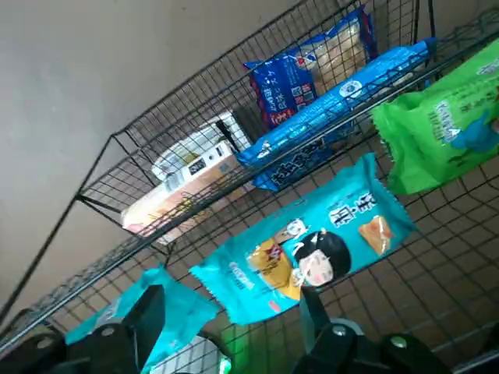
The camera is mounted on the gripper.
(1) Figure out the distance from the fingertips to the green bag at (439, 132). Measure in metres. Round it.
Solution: 0.13 metres
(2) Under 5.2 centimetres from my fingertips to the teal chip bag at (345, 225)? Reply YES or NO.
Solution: NO
